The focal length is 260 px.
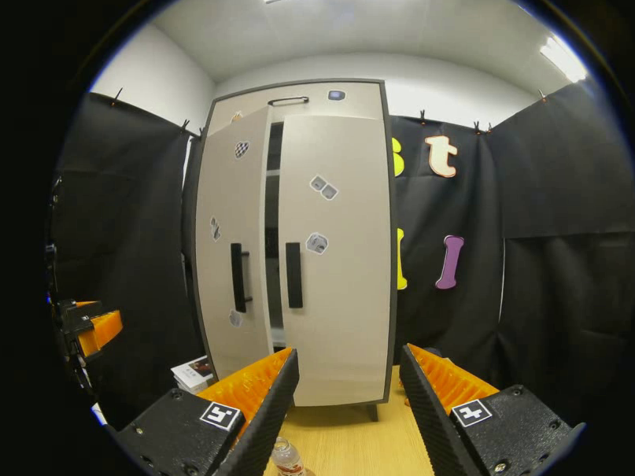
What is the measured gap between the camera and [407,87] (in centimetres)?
133.9

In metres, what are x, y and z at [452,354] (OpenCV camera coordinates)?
(0.706, 0.665, 1.084)

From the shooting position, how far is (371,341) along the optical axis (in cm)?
51.4

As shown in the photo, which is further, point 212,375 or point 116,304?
point 116,304

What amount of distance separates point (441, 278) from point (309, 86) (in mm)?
1067

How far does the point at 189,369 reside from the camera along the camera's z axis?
70.7cm

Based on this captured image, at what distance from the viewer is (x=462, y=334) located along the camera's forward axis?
3.581 feet

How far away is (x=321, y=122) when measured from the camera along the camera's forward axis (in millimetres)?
570

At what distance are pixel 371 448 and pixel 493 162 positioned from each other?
162.9cm

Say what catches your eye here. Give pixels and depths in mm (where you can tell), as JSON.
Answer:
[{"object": "small clear bottle", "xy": [288, 459]}, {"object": "wooden table", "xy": [357, 454], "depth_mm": 399}]

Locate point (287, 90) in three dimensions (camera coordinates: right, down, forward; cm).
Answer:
(-9.7, -51.6, 66.9)

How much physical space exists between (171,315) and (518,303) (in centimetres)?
173.1

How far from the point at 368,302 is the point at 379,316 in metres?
0.04

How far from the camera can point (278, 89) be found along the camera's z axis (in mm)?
679

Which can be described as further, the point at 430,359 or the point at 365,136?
the point at 365,136

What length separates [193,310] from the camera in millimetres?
1169

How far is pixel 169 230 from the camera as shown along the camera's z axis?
1.14m

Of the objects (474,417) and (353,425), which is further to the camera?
(353,425)
